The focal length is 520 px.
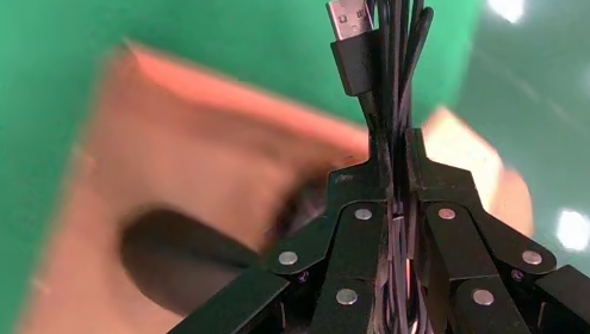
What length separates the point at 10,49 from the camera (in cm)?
27.5

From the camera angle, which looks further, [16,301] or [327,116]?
[327,116]

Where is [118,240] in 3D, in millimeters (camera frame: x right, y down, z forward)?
(-94, 39, 300)

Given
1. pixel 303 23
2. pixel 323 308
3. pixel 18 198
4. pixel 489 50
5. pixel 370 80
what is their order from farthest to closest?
pixel 489 50, pixel 303 23, pixel 18 198, pixel 370 80, pixel 323 308

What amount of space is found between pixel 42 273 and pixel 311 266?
0.734ft

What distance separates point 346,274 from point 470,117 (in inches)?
15.83

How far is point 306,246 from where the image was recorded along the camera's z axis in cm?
10.9

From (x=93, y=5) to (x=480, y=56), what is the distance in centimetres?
33.9

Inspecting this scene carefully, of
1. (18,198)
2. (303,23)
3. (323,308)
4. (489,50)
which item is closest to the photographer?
(323,308)

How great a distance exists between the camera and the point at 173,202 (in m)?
0.315

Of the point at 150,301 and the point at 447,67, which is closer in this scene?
the point at 150,301

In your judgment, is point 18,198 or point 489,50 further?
point 489,50

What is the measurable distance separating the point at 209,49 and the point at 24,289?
0.162 m

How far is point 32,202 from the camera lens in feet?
0.918

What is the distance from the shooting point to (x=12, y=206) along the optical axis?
27.6 cm

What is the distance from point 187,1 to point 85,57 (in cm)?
6.8

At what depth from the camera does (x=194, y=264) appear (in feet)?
1.016

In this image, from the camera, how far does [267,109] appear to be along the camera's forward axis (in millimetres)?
334

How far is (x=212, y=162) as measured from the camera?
1.073ft

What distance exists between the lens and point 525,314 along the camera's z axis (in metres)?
0.096

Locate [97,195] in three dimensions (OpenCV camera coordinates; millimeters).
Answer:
(-104, 14, 295)

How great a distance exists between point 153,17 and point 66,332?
0.577 feet

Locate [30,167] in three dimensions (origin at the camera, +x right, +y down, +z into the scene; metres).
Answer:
(-0.131, 0.000, 0.280)
